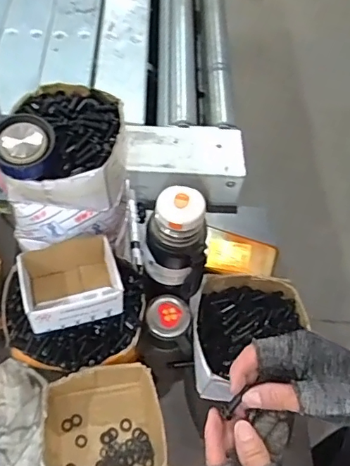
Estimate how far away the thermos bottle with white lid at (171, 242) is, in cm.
61.6
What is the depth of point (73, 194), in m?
0.57
